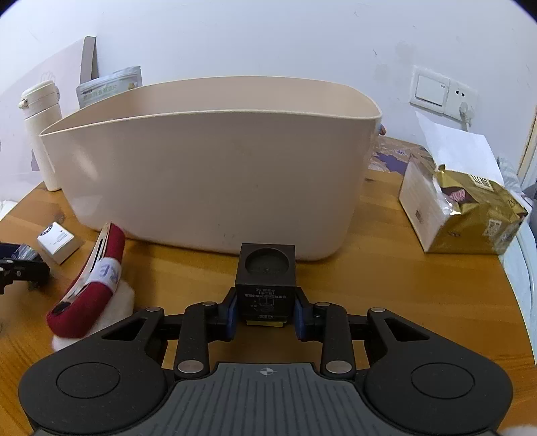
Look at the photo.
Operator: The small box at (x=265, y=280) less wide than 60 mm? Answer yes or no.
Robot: Yes.
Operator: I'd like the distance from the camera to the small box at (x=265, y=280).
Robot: About 118 mm.
